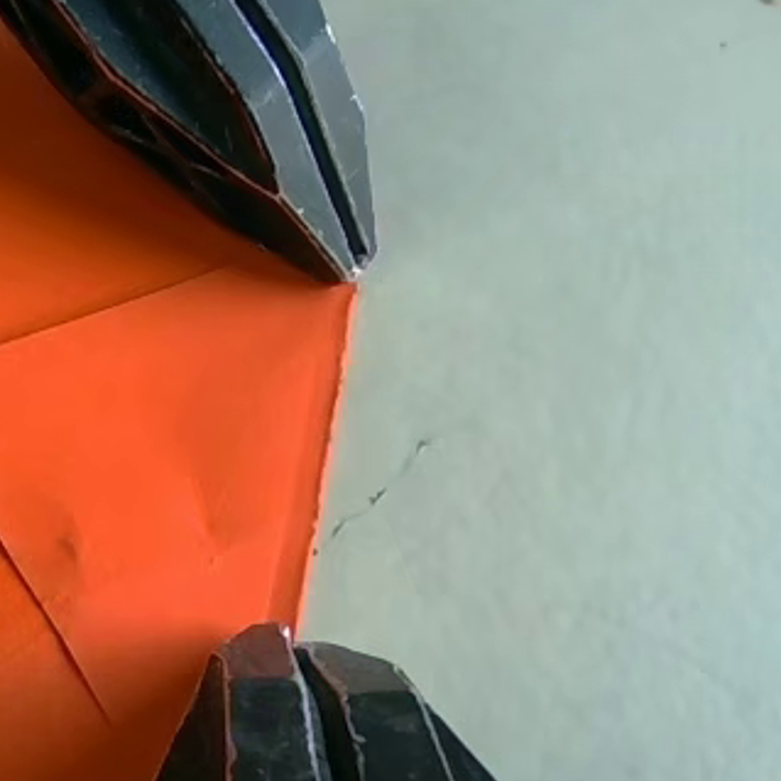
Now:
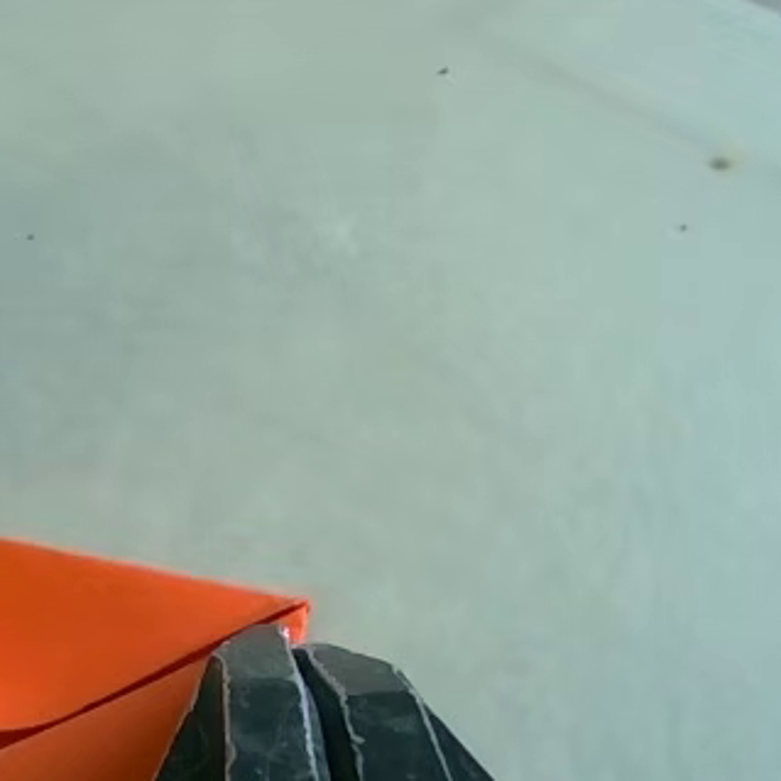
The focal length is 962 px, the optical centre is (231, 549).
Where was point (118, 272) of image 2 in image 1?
out of view
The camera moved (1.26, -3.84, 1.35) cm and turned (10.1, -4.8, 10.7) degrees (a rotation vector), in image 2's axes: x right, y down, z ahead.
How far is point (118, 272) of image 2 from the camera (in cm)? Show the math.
In image 1: out of view, so can't triangulate
Depth ~ 14.2 cm
